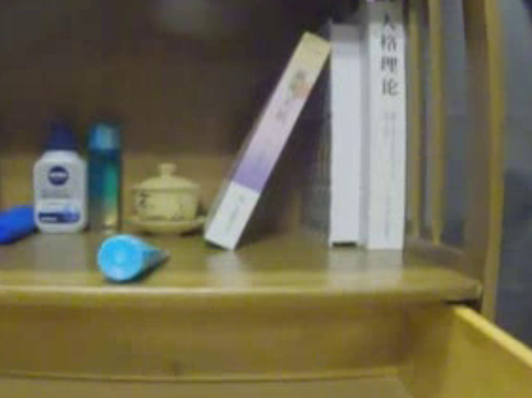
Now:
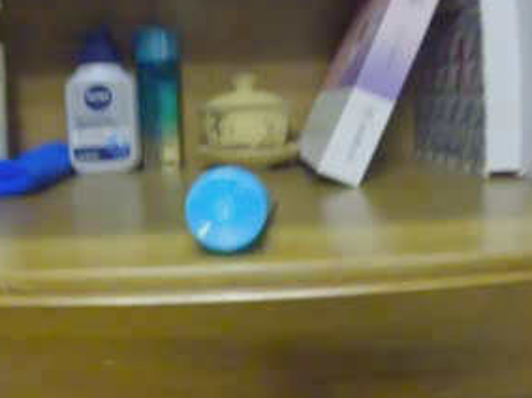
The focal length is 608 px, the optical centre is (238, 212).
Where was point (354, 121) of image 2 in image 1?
[231, 204]
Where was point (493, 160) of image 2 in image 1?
[336, 234]
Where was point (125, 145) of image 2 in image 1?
[76, 212]
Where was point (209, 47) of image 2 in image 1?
[143, 141]
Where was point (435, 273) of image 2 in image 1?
[234, 300]
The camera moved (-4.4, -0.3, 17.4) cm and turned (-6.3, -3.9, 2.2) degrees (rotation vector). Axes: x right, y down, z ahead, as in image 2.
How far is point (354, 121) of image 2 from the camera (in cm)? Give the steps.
Same point in image 1: (231, 204)
Lens distortion: too large to triangulate
Estimated depth: about 36.5 cm
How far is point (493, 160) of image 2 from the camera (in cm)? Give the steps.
Same point in image 1: (336, 234)
Lens distortion: too large to triangulate
Estimated depth: about 38.0 cm
